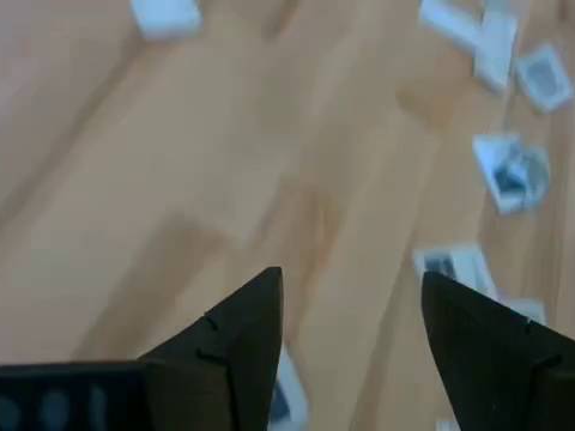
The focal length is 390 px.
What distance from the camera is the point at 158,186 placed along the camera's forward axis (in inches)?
7.95

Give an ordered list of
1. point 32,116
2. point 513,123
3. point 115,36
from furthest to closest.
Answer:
point 513,123
point 115,36
point 32,116

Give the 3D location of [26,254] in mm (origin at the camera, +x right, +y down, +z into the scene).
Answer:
(-113, 17, 178)

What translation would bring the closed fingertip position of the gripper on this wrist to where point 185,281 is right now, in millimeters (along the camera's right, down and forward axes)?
(-69, 12, 84)

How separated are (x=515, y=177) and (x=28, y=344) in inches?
11.80

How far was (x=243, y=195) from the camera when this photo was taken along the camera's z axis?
213mm

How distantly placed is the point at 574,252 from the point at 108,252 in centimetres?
31.1

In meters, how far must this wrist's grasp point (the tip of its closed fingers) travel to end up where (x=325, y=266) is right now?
0.11

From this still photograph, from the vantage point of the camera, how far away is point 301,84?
24.5 cm

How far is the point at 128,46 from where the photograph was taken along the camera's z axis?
0.22 meters

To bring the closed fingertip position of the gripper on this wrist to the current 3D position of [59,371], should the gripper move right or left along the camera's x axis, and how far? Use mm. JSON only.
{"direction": "left", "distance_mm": 41}

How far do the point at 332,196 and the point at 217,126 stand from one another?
0.250ft

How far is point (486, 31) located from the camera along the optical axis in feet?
1.03

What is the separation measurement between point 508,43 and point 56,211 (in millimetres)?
356

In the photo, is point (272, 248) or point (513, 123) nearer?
point (272, 248)

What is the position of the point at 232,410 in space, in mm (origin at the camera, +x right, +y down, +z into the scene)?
(-9, 32, 64)

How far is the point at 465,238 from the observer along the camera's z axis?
24.7 cm

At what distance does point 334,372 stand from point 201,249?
93 mm

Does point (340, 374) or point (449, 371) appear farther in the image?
point (340, 374)

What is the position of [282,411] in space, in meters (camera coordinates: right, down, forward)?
(-0.002, 0.093, 0.184)

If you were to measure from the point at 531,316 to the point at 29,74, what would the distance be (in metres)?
0.32

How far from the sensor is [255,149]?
0.22 metres

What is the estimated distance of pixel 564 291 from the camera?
0.847ft

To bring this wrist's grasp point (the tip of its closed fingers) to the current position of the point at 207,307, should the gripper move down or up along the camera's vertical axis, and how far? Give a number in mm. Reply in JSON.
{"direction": "down", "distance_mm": 24}

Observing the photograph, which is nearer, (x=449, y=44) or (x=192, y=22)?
(x=192, y=22)

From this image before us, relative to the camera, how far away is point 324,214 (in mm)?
223

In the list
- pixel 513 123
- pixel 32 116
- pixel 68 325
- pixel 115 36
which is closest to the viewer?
pixel 68 325
